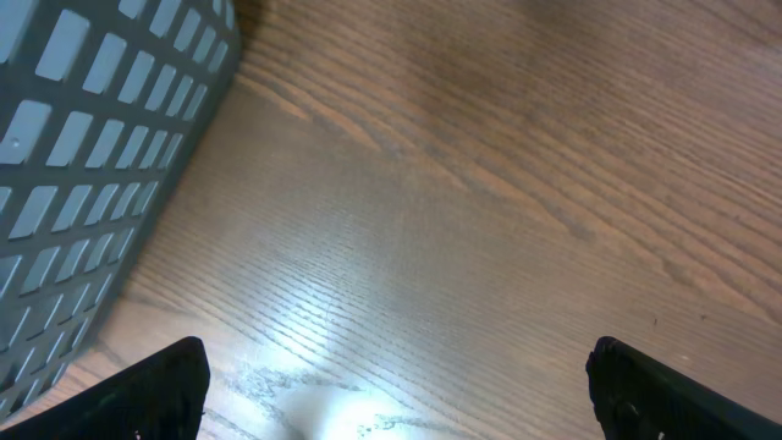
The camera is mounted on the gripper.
**vertical offset, wrist-cam image, gripper line to the grey slatted basket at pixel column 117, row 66**
Up 5.7 centimeters

**Relative to the gripper, how far over to the left or right is the grey slatted basket?**
Left 12.4 centimeters

**How far forward, along the gripper's axis, is the grey slatted basket from the tips of the jaws?**
11.8 centimeters

